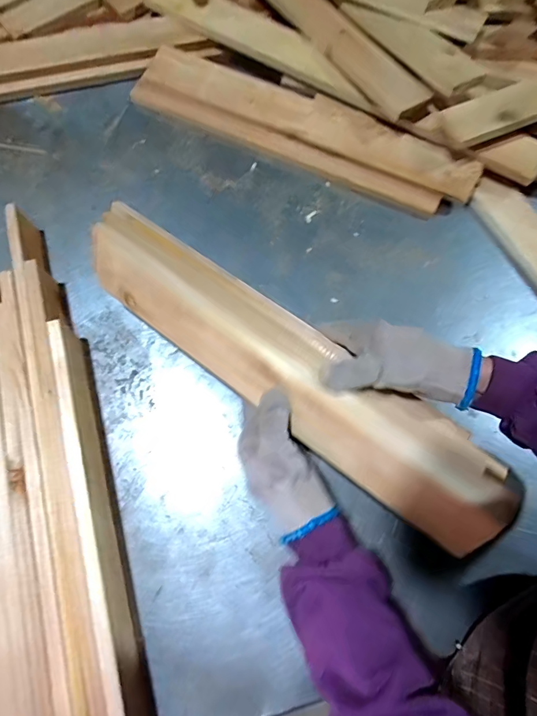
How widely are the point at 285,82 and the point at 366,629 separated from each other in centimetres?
71.3

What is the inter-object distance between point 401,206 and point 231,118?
0.289 metres

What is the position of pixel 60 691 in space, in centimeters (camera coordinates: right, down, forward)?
(-18.6, 29.9, 35.2)

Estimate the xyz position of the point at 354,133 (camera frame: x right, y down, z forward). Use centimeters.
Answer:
(12.6, -32.8, 57.3)

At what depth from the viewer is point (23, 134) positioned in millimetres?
613

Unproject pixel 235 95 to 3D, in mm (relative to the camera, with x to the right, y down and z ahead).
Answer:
(-51, -401, 600)

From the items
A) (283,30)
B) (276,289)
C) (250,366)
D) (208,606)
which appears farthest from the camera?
(283,30)

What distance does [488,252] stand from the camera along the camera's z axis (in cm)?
54.9

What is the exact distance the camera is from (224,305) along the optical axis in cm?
41.4

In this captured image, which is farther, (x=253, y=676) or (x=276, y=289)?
(x=276, y=289)

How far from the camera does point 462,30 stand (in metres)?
0.559

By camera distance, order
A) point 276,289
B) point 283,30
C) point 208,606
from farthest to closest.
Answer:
point 283,30
point 276,289
point 208,606

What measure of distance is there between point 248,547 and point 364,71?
652 millimetres

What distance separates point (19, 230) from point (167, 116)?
294 mm

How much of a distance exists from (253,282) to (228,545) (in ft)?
1.096

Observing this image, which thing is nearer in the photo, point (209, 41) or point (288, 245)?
point (288, 245)

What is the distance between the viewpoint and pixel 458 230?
558 mm

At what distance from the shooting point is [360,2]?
1.973 feet

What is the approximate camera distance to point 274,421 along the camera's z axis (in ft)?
1.197

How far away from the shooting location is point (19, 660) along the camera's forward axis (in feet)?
1.173

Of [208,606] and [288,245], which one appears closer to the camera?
[208,606]

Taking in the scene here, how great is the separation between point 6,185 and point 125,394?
0.373 meters

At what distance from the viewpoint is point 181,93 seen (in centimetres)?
59.8
